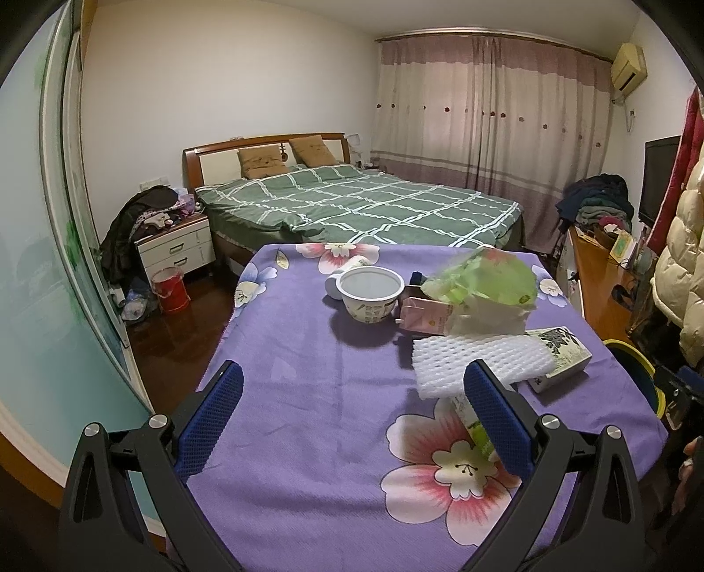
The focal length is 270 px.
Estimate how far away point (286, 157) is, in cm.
240.1
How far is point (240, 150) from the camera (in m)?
2.023
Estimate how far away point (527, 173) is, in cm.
226.3
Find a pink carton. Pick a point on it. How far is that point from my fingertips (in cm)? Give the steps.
Where the fingertips would meet: pixel (348, 360), depth ≈ 13.1 cm
Pink carton: pixel (425, 315), depth ≈ 31.0 cm
Forward = object depth - fingertip depth = 31.0 - 13.1 = 17.9 cm
Right of the fingertips ≈ 9.0 cm
Down from the fingertips ≈ -0.5 cm
Straight-line distance = √(forward² + right² + down²) = √(17.9² + 9.0² + (-0.5)²) = 20.0 cm
